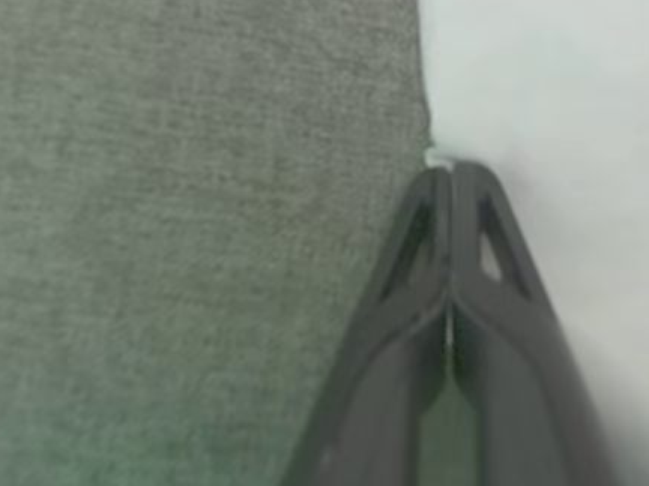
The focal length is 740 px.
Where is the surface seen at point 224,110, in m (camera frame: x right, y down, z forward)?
(-0.013, -0.018, 0.099)

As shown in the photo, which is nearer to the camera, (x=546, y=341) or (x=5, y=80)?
(x=546, y=341)

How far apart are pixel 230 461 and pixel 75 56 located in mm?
57

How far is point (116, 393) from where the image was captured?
97 mm

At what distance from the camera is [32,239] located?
3.89 inches

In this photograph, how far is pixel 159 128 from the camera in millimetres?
99

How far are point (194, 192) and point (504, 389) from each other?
0.048m

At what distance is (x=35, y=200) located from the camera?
0.326 feet

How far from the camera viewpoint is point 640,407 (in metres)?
0.090

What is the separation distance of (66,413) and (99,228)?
0.023 metres

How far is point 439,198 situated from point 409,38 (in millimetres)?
24

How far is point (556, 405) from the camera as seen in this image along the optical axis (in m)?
0.068

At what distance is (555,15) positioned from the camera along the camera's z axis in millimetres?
95

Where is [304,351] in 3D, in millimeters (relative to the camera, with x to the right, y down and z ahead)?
(-2, 14, 96)

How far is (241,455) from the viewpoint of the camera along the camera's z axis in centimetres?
9.5

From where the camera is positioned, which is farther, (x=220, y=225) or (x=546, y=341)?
(x=220, y=225)

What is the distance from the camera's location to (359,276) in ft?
0.317

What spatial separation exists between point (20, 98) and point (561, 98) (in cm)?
7.2

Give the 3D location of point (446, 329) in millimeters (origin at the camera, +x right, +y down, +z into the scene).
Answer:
(14, 10, 82)
